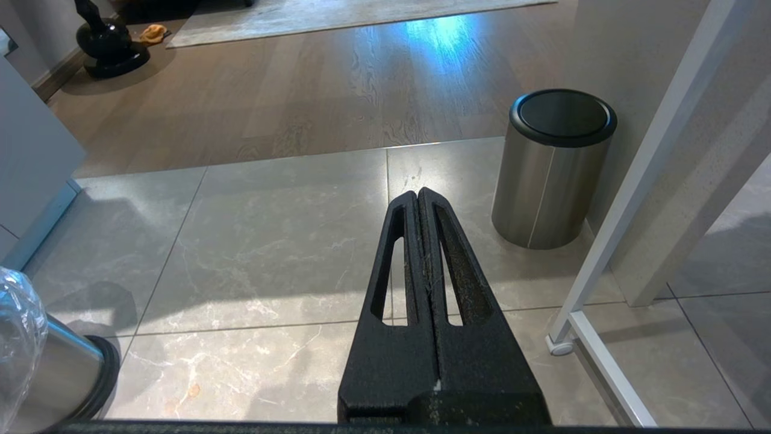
Query: Which vertical line of a 3x3 composition grid lies farther from the grey cylinder near (x=76, y=372): right or left?
Result: Right
Query: Want the trash bin near (x=561, y=118) farther from the image centre? Push it from which side, left or right?
Result: Left
Query: If this photo were rotated a quarter turn anticlockwise, which part would the grey cylinder near (x=76, y=372) end up in, bottom or top?
Result: Bottom
